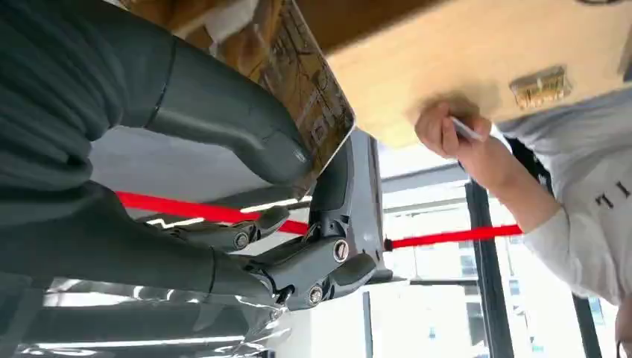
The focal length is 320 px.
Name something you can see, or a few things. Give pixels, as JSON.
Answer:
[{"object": "card", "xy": [309, 89]}]

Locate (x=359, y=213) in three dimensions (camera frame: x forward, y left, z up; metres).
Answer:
(1.319, -0.174, -0.131)

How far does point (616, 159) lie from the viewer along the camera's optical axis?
2.139 feet

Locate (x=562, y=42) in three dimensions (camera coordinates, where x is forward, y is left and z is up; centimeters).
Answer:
(34.6, -26.7, 15.1)

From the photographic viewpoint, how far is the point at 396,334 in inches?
136.85

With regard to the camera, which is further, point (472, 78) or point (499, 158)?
point (499, 158)

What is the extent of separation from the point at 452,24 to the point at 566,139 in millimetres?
636

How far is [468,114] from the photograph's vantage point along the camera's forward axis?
51.0 cm

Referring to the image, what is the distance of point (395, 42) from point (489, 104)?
0.24 meters

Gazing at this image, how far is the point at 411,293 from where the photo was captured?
350.3cm

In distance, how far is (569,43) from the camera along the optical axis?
0.35 metres

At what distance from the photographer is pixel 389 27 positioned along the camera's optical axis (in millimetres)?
309

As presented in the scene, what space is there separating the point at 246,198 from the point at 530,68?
3.52 m

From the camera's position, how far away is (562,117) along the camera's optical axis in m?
0.75

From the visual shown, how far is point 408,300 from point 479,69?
351.1 cm

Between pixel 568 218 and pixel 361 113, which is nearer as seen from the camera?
pixel 361 113

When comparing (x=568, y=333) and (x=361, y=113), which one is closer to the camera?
(x=361, y=113)

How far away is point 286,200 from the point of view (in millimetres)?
3403
